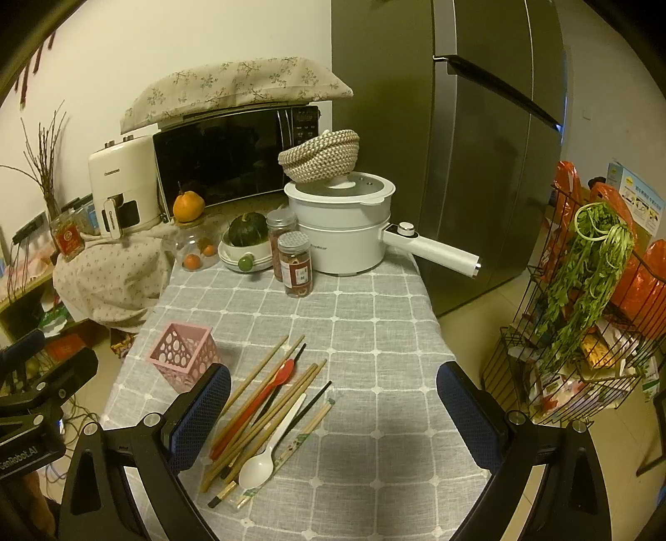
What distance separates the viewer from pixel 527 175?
664 millimetres

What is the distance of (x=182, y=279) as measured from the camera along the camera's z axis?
553 mm

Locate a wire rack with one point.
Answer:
(583, 333)

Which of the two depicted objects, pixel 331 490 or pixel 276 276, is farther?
pixel 276 276

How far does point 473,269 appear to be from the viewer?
1.384 feet

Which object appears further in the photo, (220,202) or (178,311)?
(220,202)

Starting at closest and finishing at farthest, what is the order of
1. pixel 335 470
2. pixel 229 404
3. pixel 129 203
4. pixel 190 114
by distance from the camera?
pixel 335 470 < pixel 229 404 < pixel 190 114 < pixel 129 203

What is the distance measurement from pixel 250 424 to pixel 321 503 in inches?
5.63

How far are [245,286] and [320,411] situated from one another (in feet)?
1.064

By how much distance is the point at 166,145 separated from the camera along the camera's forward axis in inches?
17.90

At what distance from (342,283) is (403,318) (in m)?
0.152

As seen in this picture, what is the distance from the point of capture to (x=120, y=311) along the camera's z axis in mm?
607

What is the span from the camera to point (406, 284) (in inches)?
20.96

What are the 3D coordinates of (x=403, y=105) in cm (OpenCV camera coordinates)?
(18.1, -49.1, 52.4)

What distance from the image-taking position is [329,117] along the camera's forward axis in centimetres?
86.2

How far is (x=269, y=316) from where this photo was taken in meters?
0.466

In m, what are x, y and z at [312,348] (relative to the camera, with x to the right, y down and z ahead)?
(-0.037, 0.092, 0.411)

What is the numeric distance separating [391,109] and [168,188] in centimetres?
63.8
